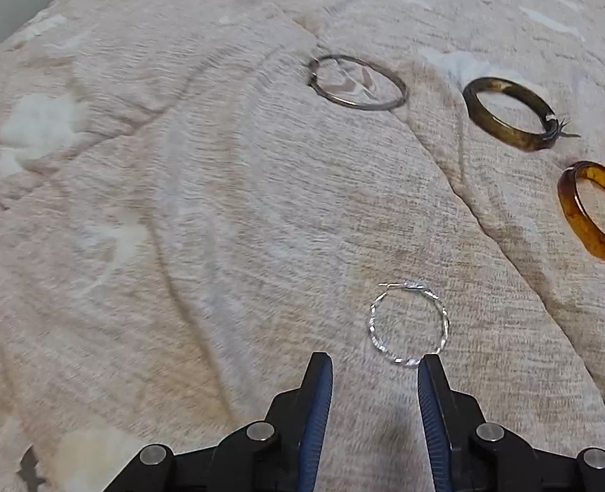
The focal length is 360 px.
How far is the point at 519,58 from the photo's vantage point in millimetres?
263

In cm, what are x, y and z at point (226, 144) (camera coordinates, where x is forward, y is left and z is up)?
(19.0, 4.3, 5.6)

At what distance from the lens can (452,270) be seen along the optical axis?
6.37 inches

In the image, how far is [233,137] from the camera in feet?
0.628

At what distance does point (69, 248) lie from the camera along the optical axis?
163mm

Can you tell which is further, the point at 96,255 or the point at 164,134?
the point at 164,134

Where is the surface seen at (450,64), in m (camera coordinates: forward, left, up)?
(0.238, -0.108, 0.145)

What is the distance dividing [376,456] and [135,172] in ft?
0.603

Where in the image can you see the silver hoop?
(445, 324)

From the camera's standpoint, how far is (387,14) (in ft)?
0.924

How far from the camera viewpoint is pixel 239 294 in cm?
15.5

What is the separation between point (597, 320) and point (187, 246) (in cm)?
21.3

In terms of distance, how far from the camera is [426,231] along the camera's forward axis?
17.0cm

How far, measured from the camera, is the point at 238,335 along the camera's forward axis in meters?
0.147

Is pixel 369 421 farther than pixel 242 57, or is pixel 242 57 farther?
pixel 242 57

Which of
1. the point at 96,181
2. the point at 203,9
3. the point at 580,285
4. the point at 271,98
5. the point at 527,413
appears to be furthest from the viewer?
the point at 203,9

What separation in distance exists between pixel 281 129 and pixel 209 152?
0.042 meters

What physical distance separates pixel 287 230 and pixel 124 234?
0.278 ft

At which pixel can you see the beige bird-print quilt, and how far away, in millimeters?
(192,225), 169 millimeters
